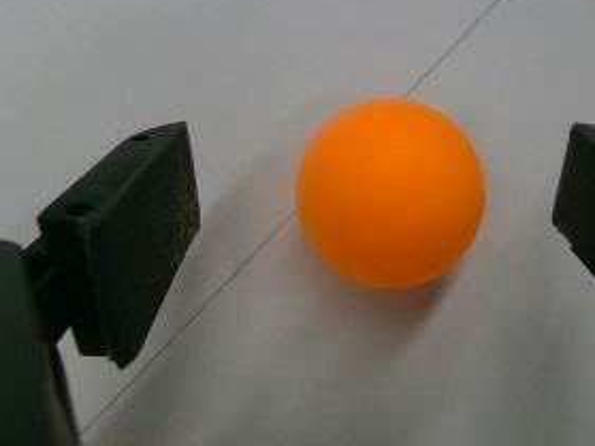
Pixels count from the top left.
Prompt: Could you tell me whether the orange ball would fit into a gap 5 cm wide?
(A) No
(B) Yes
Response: B

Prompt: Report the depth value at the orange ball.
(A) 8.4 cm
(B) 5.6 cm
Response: A

